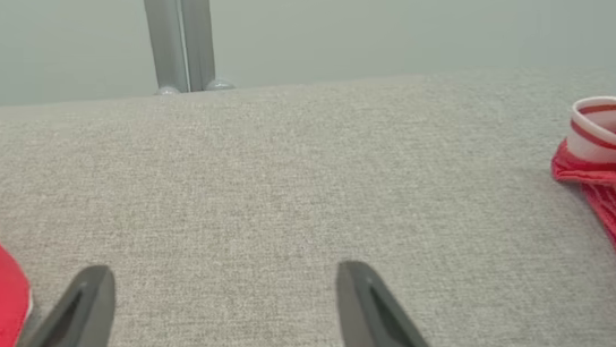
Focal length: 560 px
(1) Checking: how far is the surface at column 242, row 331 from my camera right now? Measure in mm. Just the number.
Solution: 181
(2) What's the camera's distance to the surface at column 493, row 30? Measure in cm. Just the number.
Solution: 70.5
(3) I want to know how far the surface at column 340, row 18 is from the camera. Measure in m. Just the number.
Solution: 0.673
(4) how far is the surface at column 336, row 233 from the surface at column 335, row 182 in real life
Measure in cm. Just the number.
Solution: 3.9
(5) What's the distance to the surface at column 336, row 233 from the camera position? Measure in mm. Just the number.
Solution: 227
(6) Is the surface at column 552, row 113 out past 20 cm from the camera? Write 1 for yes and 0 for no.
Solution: 1
